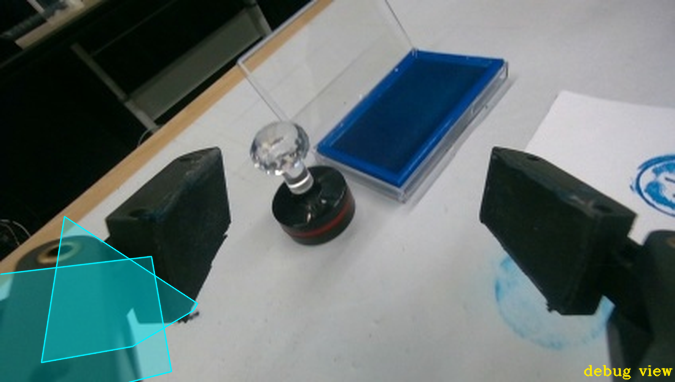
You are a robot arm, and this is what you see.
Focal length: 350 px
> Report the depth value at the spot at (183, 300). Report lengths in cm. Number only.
7.7
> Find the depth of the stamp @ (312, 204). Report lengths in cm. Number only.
21.9
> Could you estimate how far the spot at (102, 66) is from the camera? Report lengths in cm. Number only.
140.6
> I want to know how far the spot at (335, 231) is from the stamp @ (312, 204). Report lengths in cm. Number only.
2.3
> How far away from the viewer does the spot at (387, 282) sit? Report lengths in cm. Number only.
19.5
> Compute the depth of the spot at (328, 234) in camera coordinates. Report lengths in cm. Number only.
22.3
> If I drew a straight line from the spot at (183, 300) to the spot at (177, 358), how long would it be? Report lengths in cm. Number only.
16.9
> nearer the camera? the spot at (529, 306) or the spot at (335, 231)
spot at (529, 306)
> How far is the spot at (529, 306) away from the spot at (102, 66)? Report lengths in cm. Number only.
172.9
